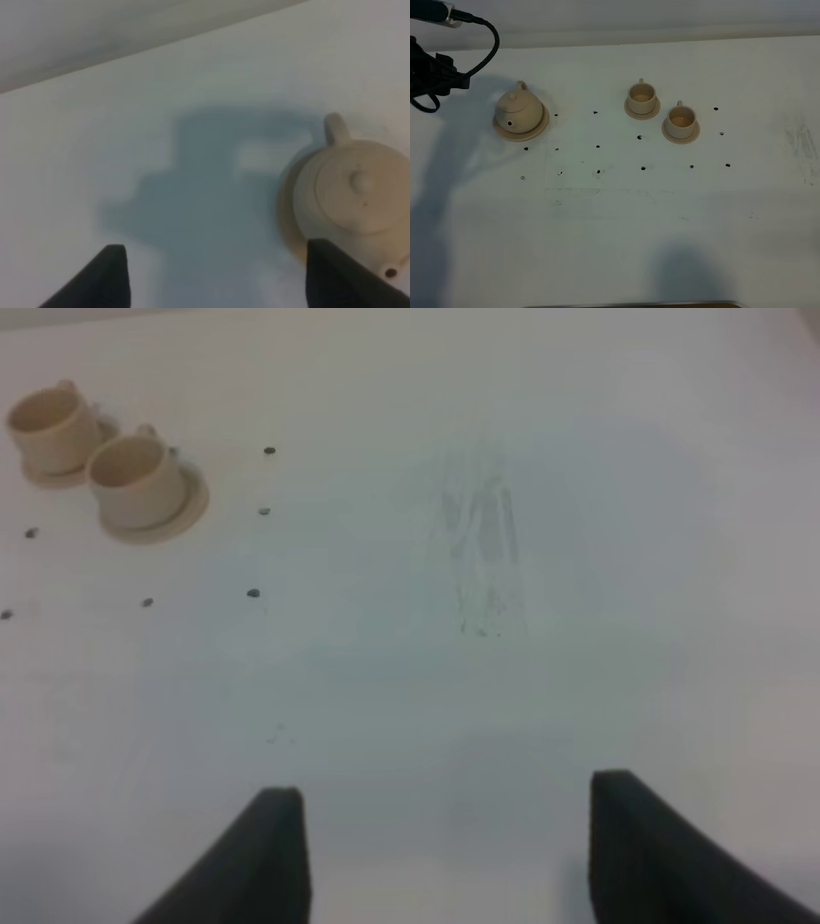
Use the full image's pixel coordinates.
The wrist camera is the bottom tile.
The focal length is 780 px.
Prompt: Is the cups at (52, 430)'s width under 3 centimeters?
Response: no

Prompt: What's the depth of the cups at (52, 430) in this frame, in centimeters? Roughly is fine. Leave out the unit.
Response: 55

